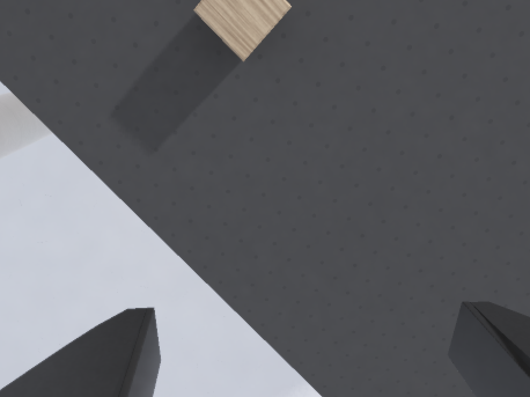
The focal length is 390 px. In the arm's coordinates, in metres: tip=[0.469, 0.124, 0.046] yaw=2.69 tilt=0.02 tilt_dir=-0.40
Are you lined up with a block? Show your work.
Block: at (242, 6)
Spot straight below the gripper: (276, 199)
Gap right in the image ≈ -0.015 m
Gap up in the image ≈ 0.077 m
Image right, in the arm's axes = (cos(yaw), sin(yaw)) = (cos(2.69), sin(2.69)) = (-0.900, 0.436)
Image up, in the arm's axes = (-sin(yaw), cos(yaw)) = (-0.436, -0.900)
Move = gap right * image right + gap up * image up = -0.015 * (-0.900, 0.436) + 0.077 * (-0.436, -0.900) = (-0.020, -0.076) m
Goal = tip + move = (0.469, 0.124) + (-0.020, -0.076) = (0.449, 0.048) m
Length of the move = sqrt((-0.020)^2 + (-0.076)^2) = 0.079 m
Lined up (within 0.02 m)? 0.079 >= 0.02, so no
